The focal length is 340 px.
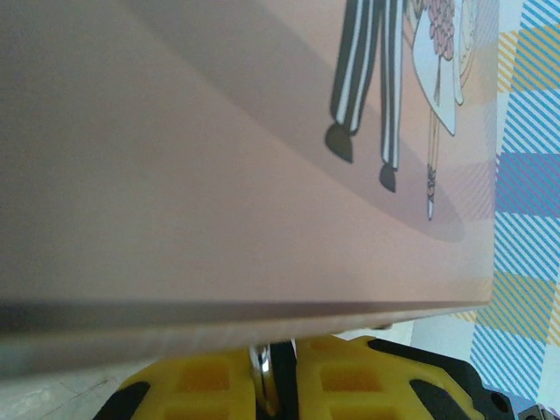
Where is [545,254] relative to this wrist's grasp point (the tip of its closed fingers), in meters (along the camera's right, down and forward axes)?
(0.381, 0.026, 0.387)

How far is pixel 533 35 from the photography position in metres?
0.49

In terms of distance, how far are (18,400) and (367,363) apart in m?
0.11

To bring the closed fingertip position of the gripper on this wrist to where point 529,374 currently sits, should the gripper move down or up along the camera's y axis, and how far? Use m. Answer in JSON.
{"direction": "down", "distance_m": 0.200}

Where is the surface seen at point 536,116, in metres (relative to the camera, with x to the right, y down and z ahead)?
(0.374, -0.135, 0.485)

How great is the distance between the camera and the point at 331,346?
74mm

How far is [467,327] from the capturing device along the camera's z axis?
538mm

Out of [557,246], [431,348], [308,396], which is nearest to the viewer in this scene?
[308,396]

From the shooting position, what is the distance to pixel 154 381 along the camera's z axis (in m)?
0.06

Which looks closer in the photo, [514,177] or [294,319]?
[294,319]

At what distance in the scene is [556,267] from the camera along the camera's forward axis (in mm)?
473

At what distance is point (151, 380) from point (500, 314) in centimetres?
59.1

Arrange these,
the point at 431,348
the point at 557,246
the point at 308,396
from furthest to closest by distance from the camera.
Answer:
the point at 431,348
the point at 557,246
the point at 308,396

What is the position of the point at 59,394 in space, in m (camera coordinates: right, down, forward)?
(-0.075, 0.064, 0.118)

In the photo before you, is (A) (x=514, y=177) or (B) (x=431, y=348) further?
(B) (x=431, y=348)

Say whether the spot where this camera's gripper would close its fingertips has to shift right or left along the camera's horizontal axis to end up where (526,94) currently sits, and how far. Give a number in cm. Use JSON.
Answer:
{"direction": "right", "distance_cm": 36.3}

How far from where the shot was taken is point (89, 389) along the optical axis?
12.7cm

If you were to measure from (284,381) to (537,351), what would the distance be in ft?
1.93

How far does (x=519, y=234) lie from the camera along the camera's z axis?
0.50m

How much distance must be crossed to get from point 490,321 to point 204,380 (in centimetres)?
58.6

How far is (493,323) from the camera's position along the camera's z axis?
0.52m

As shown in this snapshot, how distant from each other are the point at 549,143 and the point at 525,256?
164 millimetres

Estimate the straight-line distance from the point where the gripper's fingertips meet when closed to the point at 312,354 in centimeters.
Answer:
2.3

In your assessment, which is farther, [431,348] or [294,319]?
[431,348]

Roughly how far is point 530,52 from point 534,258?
11.68 inches

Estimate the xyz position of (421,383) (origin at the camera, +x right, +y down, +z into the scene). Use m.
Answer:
(0.026, 0.031, 0.060)

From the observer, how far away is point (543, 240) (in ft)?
1.58
